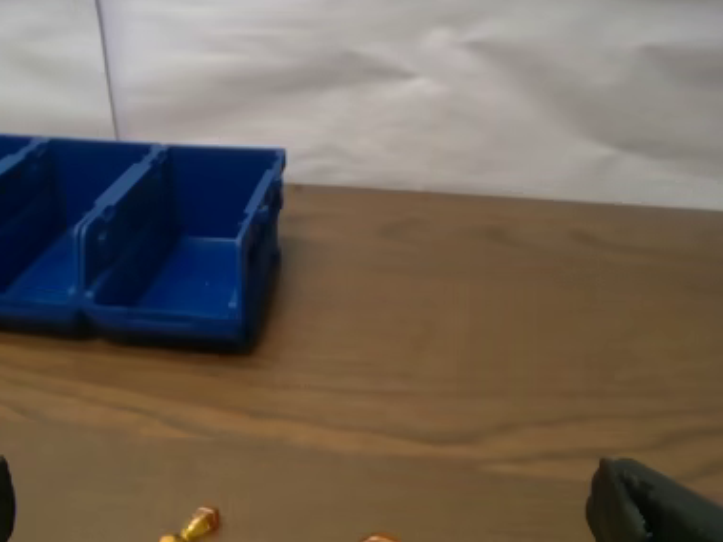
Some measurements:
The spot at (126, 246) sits 40.1cm from the camera.
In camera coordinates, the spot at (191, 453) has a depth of 31.6cm.
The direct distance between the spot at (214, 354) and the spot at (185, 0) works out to 32.4cm.
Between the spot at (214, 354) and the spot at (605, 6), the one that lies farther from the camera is the spot at (605, 6).
